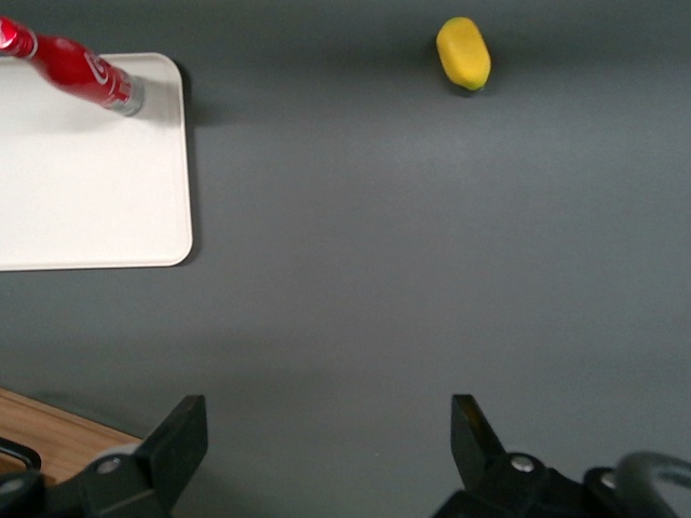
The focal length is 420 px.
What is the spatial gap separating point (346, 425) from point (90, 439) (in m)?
0.334

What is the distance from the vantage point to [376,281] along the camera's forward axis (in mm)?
551

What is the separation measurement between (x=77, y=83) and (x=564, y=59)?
1.851ft

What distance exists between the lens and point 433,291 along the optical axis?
1.814ft

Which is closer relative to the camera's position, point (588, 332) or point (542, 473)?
point (542, 473)

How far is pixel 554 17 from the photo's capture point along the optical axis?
0.518m

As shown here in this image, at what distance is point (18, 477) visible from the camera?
0.098 m

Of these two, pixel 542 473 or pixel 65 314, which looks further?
pixel 65 314

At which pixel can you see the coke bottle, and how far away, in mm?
(71, 70), 408 mm

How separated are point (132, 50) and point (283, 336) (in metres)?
0.413

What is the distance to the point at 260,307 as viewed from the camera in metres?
0.554

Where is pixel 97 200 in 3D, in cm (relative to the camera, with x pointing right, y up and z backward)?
(-33.0, 7.8, -53.8)

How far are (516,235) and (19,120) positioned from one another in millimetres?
659

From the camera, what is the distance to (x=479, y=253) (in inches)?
21.57

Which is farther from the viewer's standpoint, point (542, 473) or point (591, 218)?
point (591, 218)

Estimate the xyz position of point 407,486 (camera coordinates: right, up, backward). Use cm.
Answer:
(8.0, -31.9, -58.1)

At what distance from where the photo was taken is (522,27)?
0.519 m

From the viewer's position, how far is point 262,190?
0.538 metres
